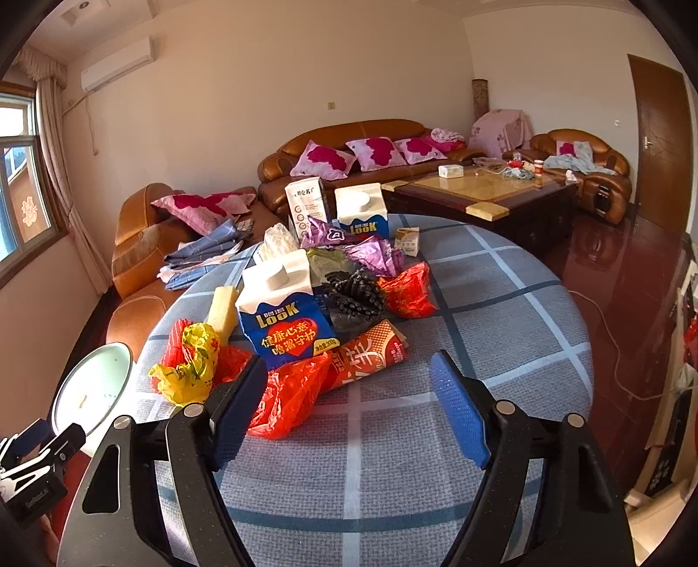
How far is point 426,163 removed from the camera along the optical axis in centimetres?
227.4

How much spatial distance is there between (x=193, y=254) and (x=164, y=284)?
0.194 metres

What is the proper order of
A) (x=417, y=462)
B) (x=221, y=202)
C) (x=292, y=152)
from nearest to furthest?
(x=417, y=462), (x=221, y=202), (x=292, y=152)

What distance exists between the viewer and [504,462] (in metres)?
0.049

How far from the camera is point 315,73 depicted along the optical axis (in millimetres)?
2221

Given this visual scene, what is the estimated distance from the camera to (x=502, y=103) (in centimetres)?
286.0

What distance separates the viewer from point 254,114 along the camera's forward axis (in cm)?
218.5

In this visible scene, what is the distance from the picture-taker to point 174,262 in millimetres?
967

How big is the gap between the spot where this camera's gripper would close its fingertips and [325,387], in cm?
10.2

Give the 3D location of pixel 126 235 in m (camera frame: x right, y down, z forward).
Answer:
(-1.232, -0.289, 1.132)

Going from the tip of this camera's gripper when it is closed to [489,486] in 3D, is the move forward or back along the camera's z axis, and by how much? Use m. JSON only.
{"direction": "back", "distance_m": 0.086}

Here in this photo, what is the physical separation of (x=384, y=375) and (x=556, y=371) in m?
0.162

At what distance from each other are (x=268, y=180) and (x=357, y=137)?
0.995 m

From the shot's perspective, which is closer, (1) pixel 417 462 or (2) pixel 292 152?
(1) pixel 417 462

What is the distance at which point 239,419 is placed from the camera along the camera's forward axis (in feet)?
0.263

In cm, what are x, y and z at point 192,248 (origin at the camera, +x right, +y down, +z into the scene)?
(-67.4, -16.7, 105.0)

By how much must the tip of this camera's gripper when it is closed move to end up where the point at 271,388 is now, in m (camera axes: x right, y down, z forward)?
(-0.058, 0.043, 0.064)

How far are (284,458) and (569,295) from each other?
350mm

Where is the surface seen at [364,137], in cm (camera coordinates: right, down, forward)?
(18.9, -150.2, 241.8)

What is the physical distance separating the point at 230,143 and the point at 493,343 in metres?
2.776

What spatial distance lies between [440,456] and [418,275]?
181 mm

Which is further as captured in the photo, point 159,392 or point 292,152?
point 292,152

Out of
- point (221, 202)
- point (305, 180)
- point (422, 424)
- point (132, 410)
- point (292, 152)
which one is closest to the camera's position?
point (422, 424)

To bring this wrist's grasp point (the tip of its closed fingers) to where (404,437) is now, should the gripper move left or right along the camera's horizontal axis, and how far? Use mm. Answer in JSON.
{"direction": "right", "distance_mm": 44}

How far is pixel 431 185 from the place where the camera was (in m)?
1.371

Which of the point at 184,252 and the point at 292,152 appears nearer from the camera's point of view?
the point at 184,252

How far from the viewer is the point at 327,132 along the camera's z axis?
2.372 m
